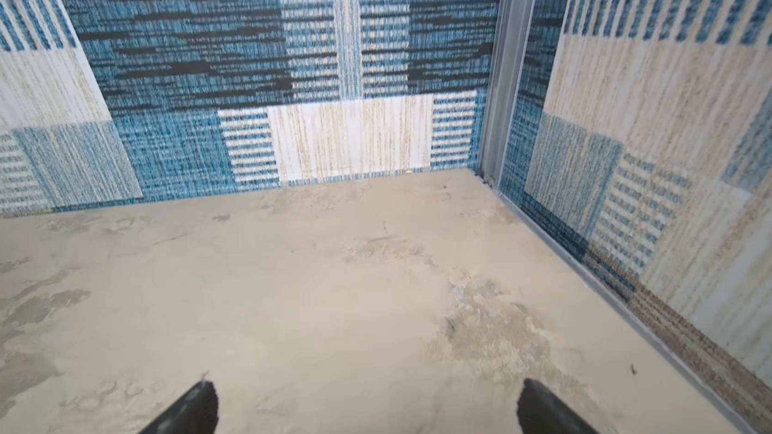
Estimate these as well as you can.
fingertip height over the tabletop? approx. 113 mm
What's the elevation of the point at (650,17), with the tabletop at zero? approx. 194 mm
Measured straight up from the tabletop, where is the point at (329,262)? approx. 0 mm
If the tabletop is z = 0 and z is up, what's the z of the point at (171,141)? approx. 65 mm
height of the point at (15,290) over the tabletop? approx. 0 mm
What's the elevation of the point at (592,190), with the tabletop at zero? approx. 39 mm
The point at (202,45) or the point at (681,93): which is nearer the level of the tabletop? the point at (681,93)
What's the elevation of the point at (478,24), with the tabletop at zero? approx. 187 mm
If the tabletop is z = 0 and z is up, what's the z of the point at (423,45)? approx. 166 mm
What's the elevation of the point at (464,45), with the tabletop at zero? approx. 163 mm
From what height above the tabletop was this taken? approx. 206 mm
